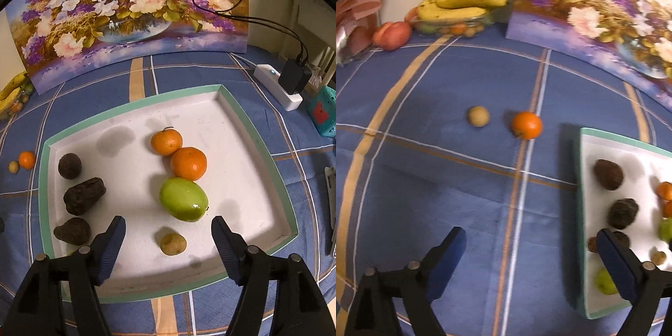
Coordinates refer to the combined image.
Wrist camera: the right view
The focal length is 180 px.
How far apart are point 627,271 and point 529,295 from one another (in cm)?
13.8

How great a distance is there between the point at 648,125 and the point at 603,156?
168 mm

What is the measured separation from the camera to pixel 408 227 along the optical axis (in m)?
0.165

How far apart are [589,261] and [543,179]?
0.115m

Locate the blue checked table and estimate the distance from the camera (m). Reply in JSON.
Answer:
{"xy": [441, 178], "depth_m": 0.189}

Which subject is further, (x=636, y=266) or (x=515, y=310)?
(x=515, y=310)

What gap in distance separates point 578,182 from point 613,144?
0.318ft

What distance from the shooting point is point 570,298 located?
150 mm

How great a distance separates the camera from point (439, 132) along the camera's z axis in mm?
209

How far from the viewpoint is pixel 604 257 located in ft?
0.247

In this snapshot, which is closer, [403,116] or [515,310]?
[515,310]

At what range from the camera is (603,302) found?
145mm

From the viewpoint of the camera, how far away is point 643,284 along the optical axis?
41 mm

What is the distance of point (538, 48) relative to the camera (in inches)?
11.96

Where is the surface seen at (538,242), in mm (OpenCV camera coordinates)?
(36, 80, 174)

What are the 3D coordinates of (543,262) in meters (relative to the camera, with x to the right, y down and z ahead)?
(0.041, 0.103, 0.166)

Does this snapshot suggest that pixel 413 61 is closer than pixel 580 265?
No

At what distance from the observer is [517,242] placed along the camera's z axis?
0.566ft
